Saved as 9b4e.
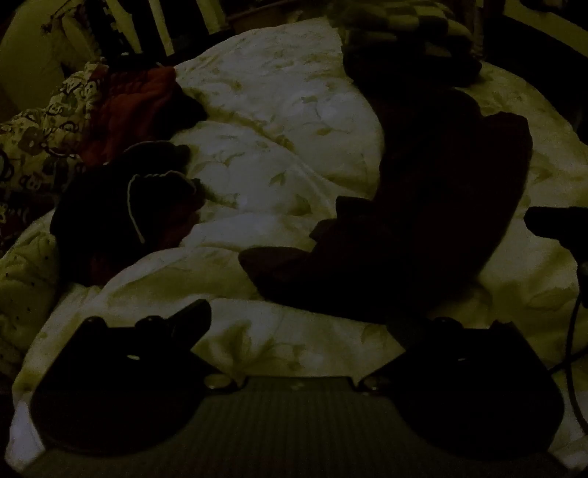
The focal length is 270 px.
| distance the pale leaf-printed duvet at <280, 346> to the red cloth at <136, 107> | 0.521 metres. |
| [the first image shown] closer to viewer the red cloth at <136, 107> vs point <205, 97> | The red cloth at <136, 107>. |
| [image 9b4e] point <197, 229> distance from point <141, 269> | 0.105 metres. |
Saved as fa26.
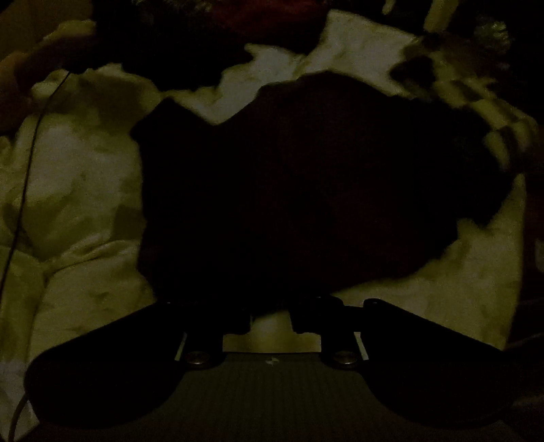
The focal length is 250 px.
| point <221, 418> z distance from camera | 0.038 metres. |
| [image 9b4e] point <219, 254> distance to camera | 0.255 metres. |
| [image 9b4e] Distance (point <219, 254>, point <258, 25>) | 1.767 metres. |
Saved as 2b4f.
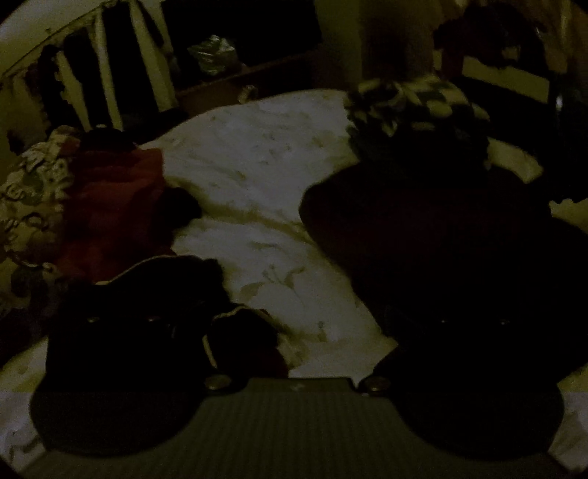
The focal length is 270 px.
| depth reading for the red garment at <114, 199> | 0.342 metres. |
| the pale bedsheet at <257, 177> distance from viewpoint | 0.512 metres. |
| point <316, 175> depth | 0.475 metres. |
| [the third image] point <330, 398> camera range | 0.061 metres. |
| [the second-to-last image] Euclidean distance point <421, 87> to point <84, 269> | 0.461 metres. |
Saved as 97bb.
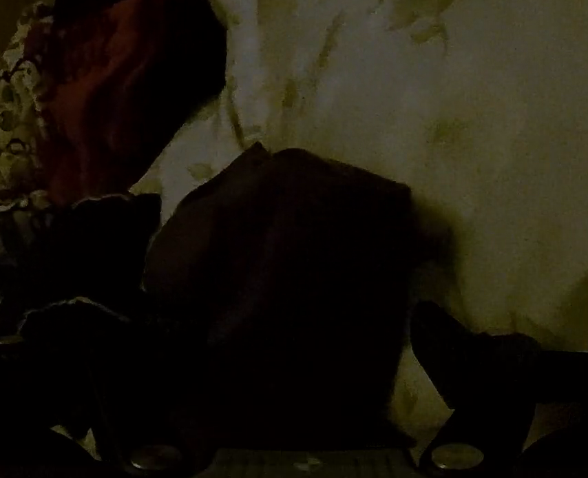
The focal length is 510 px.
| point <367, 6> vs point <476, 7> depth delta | 0.082 metres. |
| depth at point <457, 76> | 0.173 metres. |
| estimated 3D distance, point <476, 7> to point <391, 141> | 0.064 metres. |
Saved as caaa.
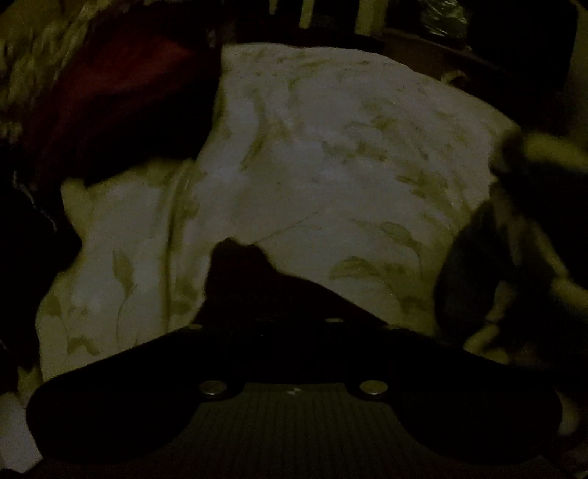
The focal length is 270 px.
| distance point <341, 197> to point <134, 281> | 0.191 metres. |
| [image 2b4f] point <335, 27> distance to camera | 1.722 metres. |
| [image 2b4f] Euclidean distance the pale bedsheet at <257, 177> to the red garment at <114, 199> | 0.267 metres. |
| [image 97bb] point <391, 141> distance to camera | 0.193 metres. |
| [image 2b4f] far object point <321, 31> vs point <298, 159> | Point <321, 31>. |
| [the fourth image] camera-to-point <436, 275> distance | 0.154 metres. |
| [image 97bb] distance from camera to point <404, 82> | 0.200 metres. |
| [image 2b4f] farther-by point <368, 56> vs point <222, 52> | 0.364 metres. |
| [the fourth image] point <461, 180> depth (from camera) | 0.157 metres. |
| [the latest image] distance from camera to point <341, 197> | 0.242 metres. |
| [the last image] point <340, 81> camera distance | 0.467 metres. |
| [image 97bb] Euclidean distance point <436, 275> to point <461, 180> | 0.031 metres. |
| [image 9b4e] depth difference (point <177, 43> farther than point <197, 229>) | 1.038 metres. |
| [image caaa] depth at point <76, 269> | 0.187 metres. |
